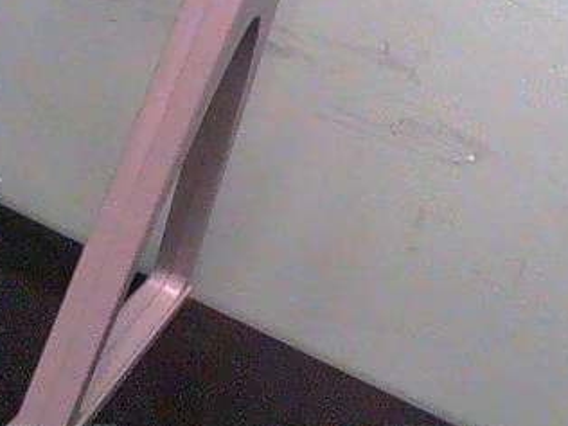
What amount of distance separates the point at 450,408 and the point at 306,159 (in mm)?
178

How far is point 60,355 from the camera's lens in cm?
28.3

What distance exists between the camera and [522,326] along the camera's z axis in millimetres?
414

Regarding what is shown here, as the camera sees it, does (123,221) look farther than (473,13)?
No

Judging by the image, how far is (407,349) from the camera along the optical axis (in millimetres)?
432

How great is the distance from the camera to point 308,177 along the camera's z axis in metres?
0.41

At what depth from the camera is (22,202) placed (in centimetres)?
46.0

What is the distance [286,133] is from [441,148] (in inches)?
3.35

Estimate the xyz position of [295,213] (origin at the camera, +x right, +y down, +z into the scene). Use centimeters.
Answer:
(0.6, 0.0, 41.9)

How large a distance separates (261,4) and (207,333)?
0.21 meters

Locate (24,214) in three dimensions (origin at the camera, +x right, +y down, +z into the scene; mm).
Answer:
(-175, 1, 464)

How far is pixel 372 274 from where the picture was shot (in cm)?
42.2

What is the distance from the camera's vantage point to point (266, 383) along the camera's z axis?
15.71 inches

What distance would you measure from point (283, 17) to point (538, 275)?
20.0 centimetres

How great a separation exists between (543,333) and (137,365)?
229 millimetres

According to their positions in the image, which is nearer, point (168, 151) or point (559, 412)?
point (168, 151)

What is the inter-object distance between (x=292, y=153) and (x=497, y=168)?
0.11 metres

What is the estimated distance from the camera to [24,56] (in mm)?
425

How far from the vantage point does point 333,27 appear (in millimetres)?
382

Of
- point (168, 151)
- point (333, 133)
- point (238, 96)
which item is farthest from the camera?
point (333, 133)

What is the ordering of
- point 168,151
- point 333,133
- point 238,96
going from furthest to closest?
point 333,133
point 238,96
point 168,151

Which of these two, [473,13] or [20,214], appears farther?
[20,214]

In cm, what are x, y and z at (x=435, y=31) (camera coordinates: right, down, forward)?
(7.7, -9.3, 37.2)
